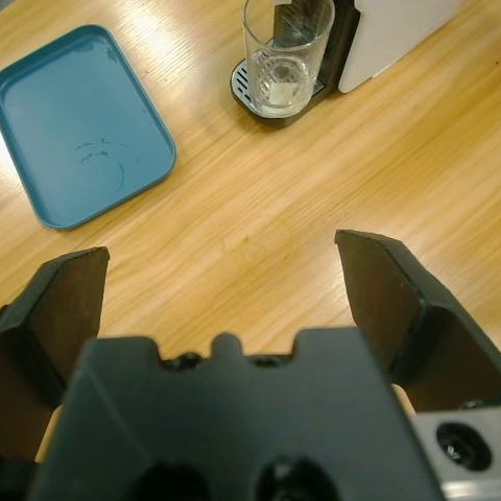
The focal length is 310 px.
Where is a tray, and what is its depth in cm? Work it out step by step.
Pixel: (89, 143)
Edges: (13, 162), (143, 91)
Span in pixels = √((143 − 13)² + (162 − 91)²) = 148 px
Real span ≈ 17.2 cm
Depth = focal length × real span ÷ span in pixels = 310 × 17.2 ÷ 148 = 36.0 cm
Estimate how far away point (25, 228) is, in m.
0.347
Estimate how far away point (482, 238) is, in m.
0.300
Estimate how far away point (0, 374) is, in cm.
6.9
